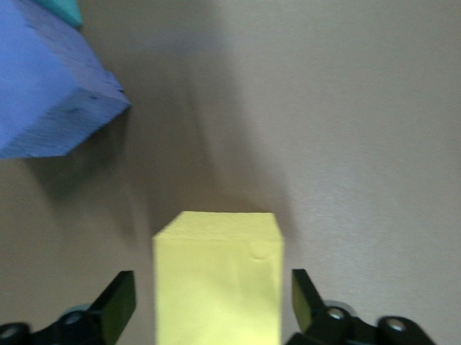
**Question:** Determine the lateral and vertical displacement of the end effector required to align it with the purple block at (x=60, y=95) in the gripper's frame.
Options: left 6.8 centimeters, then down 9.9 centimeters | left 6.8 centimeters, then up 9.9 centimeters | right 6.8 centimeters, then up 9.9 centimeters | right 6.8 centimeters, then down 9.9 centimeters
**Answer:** left 6.8 centimeters, then up 9.9 centimeters

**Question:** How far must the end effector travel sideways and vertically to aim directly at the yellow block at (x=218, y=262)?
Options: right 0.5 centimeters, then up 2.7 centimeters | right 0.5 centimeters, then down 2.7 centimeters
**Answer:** right 0.5 centimeters, then up 2.7 centimeters

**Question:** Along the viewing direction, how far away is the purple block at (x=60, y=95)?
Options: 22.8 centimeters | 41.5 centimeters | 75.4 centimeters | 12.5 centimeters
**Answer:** 12.5 centimeters

